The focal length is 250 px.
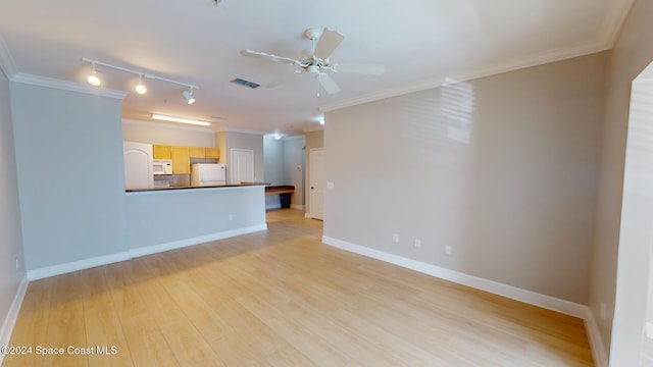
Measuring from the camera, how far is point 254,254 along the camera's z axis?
424 cm

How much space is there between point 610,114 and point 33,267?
643cm

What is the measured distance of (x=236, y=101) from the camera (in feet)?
14.0

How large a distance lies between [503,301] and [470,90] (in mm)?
2435

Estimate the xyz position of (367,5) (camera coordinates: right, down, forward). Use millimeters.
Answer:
(293, -1262, 1804)

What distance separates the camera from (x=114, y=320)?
7.82 feet

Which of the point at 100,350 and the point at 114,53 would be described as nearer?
the point at 100,350

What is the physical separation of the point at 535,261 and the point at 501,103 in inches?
68.8

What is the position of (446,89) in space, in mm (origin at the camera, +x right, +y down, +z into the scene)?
(1530, -1204, 3248)

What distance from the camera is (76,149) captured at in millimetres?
3475

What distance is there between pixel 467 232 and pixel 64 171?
17.4 ft

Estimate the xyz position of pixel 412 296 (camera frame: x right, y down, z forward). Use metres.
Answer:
(0.99, 1.29, 2.91)

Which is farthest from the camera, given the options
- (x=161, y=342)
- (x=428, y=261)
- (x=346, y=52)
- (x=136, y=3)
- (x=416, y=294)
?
(x=428, y=261)

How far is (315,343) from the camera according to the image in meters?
2.12

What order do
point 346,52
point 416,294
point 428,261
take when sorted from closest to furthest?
point 346,52 → point 416,294 → point 428,261

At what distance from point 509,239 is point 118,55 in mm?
4564

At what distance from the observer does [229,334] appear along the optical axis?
221cm

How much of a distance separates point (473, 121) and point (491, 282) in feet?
6.26

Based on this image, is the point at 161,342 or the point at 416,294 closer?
the point at 161,342

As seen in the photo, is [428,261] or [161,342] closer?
[161,342]

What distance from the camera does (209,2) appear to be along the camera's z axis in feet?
5.79

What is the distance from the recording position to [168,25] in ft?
6.70

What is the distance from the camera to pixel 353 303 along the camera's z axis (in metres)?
2.76
